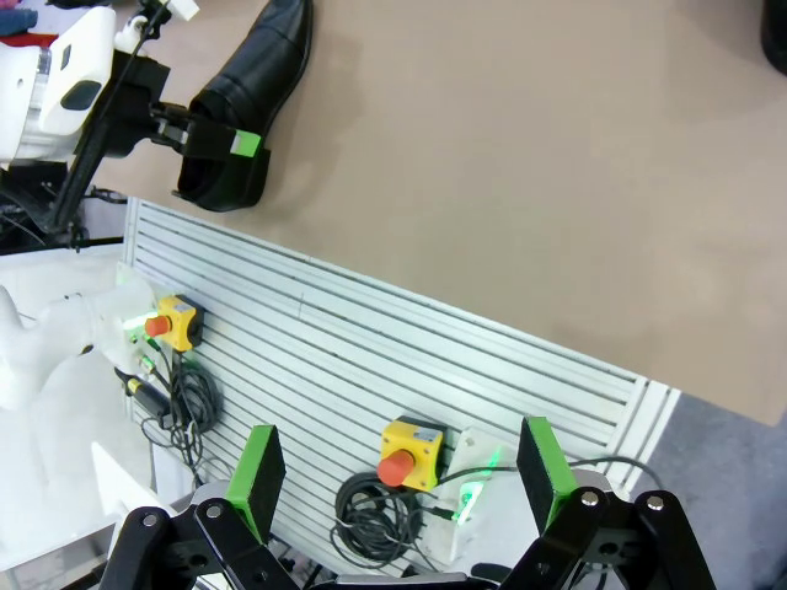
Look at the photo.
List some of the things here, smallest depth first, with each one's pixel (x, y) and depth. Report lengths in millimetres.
- black leather shoe: [247, 95]; 402 mm
- coiled black cable: [380, 524]; 641 mm
- coiled black cable: [196, 403]; 800 mm

